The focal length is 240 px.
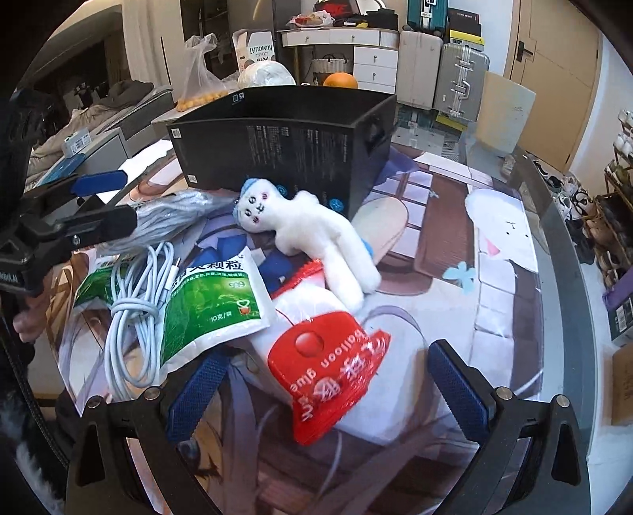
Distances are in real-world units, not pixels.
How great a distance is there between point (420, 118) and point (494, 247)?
1.86 m

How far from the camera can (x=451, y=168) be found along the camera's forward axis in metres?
0.23

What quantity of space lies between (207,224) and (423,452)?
0.683 feet

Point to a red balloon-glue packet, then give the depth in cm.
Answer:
[328, 372], 8.8 cm

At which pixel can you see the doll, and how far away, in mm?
(312,234), 132 mm

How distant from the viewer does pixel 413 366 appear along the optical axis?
0.368 ft

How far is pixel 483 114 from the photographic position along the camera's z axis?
25.3 centimetres

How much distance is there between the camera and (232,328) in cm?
9.0

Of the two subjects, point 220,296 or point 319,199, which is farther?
point 319,199

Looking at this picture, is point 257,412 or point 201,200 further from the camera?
point 201,200

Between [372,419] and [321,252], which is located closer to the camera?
[372,419]

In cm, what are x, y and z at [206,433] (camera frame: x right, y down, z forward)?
(-6.0, 7.8, 9.0)

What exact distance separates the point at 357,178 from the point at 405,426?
0.474 feet

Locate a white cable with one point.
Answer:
[138,305]

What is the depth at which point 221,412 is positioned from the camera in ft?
0.32

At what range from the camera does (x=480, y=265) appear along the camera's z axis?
150 millimetres

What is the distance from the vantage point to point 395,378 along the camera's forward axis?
109 mm

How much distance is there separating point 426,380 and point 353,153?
0.411 feet

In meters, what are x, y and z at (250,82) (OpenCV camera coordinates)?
(-0.161, -0.399, 0.368)

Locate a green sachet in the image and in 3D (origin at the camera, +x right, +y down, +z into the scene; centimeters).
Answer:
[213,305], at (-4.9, 1.3, 9.6)

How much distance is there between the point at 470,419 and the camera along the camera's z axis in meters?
0.06
